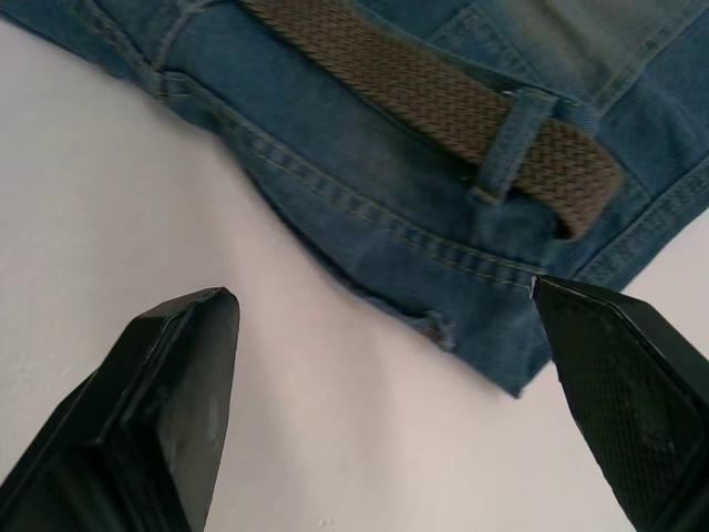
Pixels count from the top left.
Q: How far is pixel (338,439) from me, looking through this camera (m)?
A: 0.190
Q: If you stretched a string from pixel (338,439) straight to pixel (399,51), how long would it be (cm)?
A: 16.3
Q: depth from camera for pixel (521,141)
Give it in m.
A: 0.149
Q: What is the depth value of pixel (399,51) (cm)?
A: 16.6
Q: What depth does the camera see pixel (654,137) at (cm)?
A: 19.0
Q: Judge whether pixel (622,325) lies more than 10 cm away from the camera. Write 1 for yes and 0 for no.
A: 0
